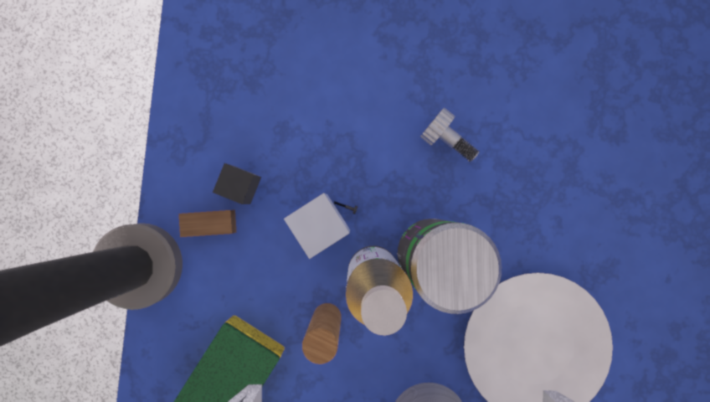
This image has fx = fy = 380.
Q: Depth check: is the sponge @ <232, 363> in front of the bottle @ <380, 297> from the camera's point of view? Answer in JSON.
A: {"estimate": false}
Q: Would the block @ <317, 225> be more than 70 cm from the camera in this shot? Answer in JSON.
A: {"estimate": false}
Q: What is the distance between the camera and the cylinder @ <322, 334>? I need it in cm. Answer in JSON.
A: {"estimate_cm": 32.9}
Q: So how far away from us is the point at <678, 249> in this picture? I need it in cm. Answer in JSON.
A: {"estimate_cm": 41.7}
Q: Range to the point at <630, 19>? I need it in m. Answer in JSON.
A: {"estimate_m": 0.420}
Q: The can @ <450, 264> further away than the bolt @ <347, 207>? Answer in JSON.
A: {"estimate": false}
